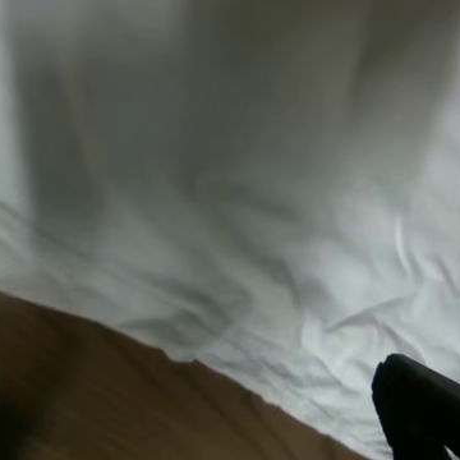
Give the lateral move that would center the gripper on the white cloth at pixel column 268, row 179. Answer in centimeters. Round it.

Right 4 cm.

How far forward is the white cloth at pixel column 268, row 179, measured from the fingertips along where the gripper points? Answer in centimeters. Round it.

9 cm.

